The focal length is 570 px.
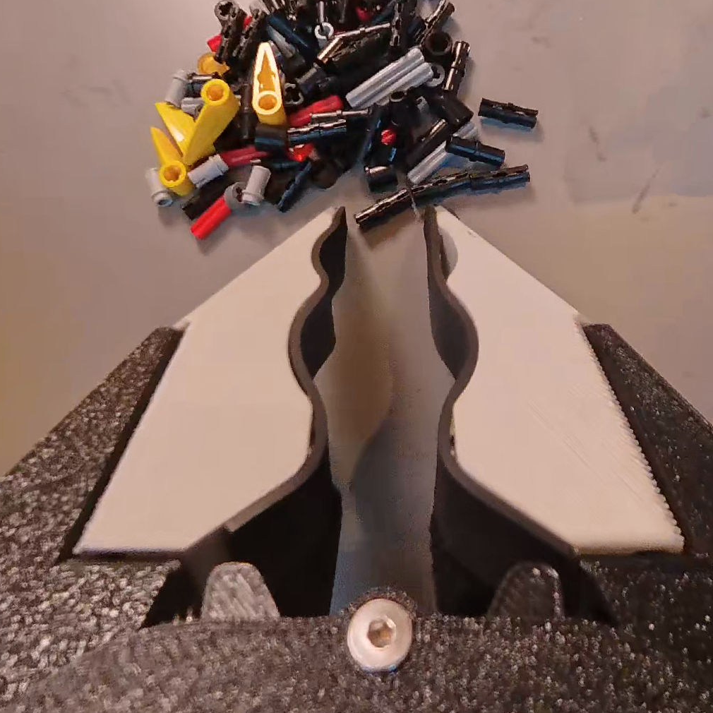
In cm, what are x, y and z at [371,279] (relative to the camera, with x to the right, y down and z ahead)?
(0.5, -2.2, 15.3)

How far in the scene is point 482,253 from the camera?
0.112 meters

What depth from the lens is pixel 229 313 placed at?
101 millimetres

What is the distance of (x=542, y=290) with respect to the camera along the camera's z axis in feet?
0.334

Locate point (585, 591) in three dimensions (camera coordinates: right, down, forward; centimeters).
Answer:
(2.6, 2.5, 6.5)

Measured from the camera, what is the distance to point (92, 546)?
7.0 cm

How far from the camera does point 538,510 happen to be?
0.069 metres

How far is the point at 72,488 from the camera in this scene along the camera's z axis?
7.5cm

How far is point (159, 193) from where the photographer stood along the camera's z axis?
156 mm

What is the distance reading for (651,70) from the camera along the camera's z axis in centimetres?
14.4

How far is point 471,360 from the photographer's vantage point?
9.7cm

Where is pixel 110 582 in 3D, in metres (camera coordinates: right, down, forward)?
(-0.025, 0.023, 0.066)
